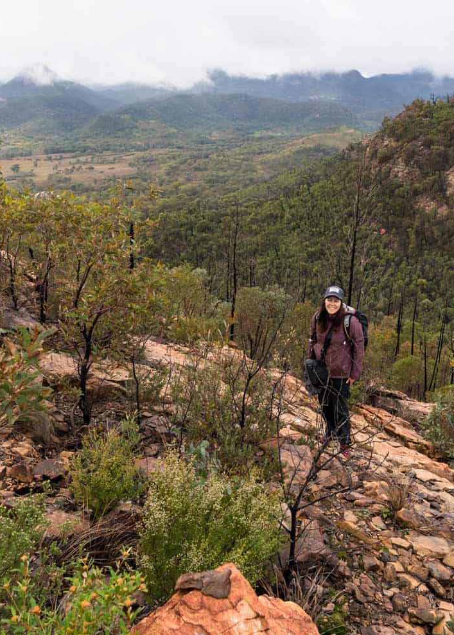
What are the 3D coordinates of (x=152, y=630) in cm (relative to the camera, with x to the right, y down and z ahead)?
(-29, 123, 149)

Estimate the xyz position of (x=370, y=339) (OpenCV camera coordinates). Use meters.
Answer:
(9.19, 1.39, 24.27)

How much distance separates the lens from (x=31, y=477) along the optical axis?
2920 millimetres

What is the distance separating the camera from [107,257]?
381 cm

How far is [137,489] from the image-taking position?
2.79m

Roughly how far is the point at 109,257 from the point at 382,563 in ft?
11.5

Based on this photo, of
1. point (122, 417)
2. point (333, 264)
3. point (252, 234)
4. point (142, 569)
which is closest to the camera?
point (142, 569)

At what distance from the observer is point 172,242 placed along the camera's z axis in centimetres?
6827

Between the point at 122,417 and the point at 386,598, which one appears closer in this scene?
the point at 386,598

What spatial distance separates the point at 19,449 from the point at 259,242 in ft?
206

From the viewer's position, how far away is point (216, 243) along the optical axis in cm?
6590

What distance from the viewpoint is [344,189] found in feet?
223

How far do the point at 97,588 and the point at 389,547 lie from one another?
2.48 meters

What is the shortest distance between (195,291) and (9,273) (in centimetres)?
1008

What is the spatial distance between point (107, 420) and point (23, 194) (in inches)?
115

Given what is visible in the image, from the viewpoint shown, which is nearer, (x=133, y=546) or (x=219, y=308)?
(x=133, y=546)

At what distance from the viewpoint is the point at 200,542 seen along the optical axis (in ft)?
6.74

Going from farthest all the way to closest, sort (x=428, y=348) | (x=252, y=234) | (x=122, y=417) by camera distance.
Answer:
1. (x=252, y=234)
2. (x=428, y=348)
3. (x=122, y=417)

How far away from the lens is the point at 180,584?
1.67 meters

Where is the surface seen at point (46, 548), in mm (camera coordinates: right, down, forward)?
(-917, 1171, 1926)

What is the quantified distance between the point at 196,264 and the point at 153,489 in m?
60.7

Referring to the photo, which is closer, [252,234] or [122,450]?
[122,450]

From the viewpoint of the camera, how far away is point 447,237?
63.7 meters
